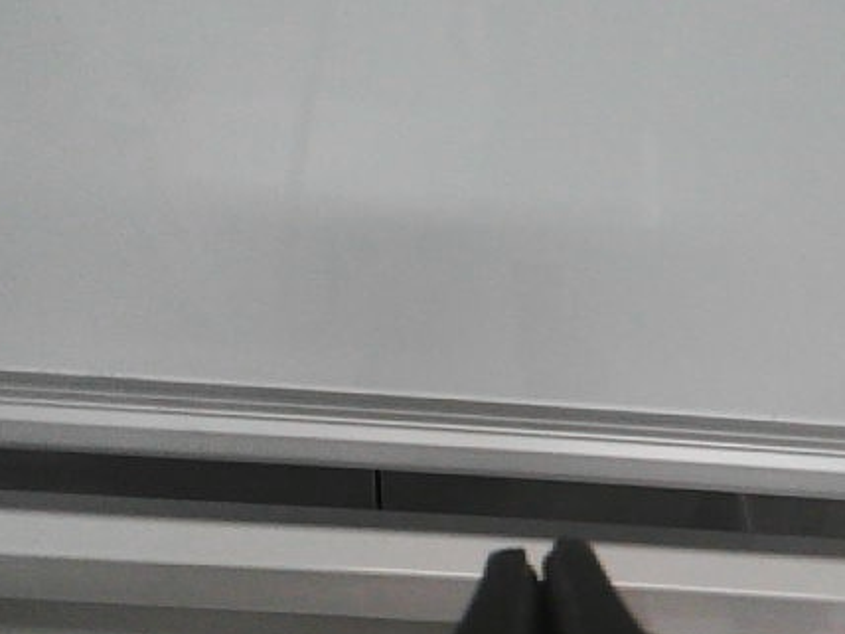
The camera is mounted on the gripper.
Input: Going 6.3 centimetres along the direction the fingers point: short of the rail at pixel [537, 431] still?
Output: Yes.
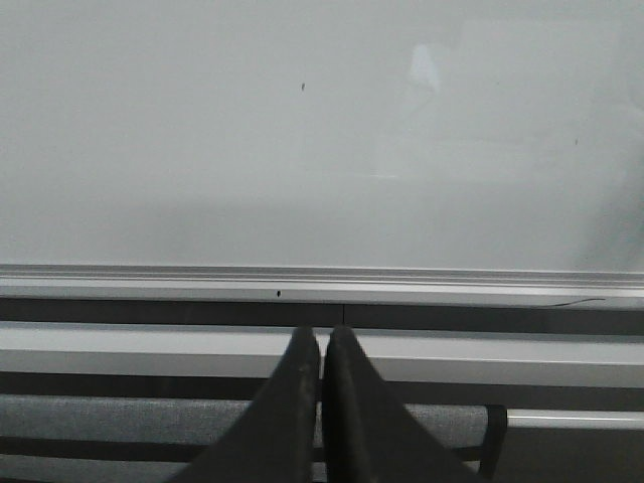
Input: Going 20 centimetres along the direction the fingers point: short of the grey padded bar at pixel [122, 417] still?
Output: No.
